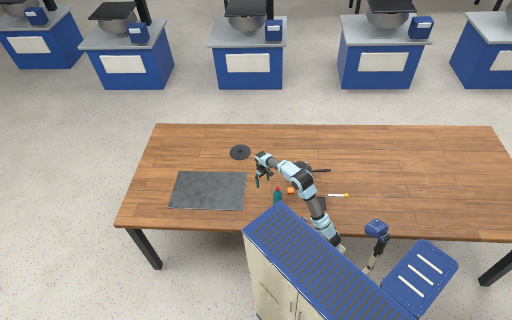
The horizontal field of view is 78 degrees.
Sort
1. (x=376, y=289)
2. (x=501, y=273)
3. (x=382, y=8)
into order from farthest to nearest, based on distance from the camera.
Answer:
(x=382, y=8) → (x=501, y=273) → (x=376, y=289)

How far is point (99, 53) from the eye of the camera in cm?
441.2

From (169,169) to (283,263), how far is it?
1.518m

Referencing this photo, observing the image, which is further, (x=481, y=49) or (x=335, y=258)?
(x=481, y=49)

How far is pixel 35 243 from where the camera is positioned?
316.0 centimetres

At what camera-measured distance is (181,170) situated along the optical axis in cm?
257.2

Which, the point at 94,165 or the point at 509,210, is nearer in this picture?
the point at 509,210

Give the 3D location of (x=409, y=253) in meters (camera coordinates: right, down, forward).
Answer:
(0.668, 0.407, 1.370)

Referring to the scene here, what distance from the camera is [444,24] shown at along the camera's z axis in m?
5.696

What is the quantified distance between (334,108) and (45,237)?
12.158 ft

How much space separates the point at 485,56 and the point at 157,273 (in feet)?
15.271

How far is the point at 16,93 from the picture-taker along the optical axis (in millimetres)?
4967

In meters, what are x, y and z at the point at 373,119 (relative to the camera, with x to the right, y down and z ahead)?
(1.533, -0.528, 4.110)

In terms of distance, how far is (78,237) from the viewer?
10.428 feet

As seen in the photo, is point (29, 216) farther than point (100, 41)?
No

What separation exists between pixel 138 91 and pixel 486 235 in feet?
15.010

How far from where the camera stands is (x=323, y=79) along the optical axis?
4.766 meters

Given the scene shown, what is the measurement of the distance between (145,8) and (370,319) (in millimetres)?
4680

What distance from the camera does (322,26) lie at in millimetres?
5900

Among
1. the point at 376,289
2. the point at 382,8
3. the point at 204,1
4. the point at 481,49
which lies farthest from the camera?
the point at 204,1

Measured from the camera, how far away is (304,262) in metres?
1.369

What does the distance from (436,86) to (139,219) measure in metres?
4.340

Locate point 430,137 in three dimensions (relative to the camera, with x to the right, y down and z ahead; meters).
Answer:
(1.477, -0.190, 2.667)
